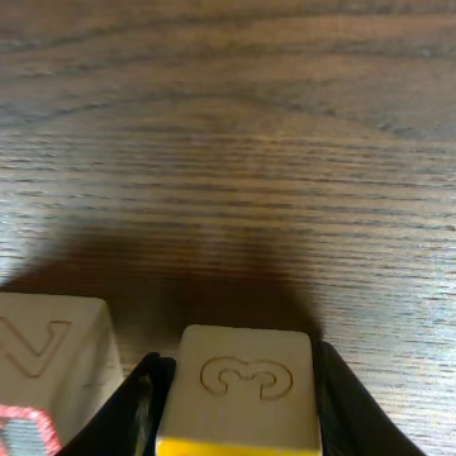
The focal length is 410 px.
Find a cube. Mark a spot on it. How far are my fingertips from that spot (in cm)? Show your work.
Where the fingertips would meet: at (224, 374), depth ~ 9.5 cm
Cube: at (241, 403), depth ~ 7.6 cm
Forward = object depth - fingertip depth = 7.6 - 9.5 = -1.9 cm
Right of the fingertips ~ 0.3 cm
Down from the fingertips ~ -0.1 cm
Total distance = sqrt(forward**2 + right**2 + down**2) = sqrt((-1.9)**2 + 0.3**2 + (-0.1)**2) = 1.9 cm
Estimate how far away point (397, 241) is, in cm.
8.4
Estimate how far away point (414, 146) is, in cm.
7.4
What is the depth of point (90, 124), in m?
0.079
